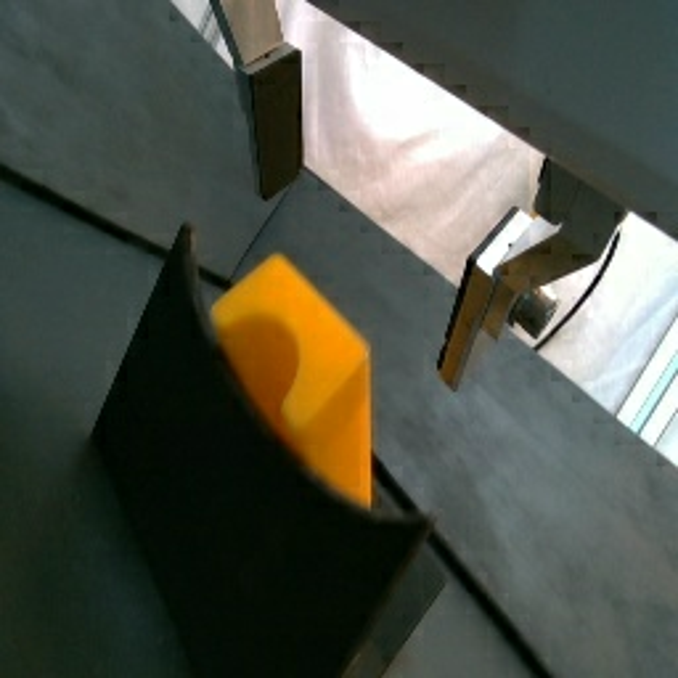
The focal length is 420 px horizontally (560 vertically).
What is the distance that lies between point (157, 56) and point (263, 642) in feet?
1.394

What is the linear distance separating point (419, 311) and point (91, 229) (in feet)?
1.026

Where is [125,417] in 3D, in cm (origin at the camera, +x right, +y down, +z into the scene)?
(-7.9, 2.2, 15.8)

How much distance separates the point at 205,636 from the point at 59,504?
0.190 ft

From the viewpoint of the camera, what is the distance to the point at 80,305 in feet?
0.766

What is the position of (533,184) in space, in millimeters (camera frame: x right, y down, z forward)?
(261, -153, 531)

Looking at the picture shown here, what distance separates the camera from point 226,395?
0.434 feet

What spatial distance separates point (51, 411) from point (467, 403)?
12.58 inches

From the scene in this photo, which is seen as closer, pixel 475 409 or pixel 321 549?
pixel 321 549

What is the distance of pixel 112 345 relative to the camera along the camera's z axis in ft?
0.739

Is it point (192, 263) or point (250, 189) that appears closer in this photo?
point (192, 263)

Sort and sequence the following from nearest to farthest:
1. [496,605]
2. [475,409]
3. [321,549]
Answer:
[321,549], [496,605], [475,409]

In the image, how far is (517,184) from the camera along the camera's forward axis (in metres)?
0.541

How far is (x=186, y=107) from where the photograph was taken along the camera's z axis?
429mm

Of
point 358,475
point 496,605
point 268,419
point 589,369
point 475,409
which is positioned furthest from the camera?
point 589,369

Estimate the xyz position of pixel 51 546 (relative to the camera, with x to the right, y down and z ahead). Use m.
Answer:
(-0.083, 0.046, 0.122)

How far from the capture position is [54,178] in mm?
308

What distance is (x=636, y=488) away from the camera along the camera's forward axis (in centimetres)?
33.8

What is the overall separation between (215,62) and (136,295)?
279 mm

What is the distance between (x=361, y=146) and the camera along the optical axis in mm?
677

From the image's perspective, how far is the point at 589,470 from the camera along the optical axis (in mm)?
345

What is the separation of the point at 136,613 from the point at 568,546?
30.5 centimetres

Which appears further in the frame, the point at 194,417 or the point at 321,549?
the point at 194,417
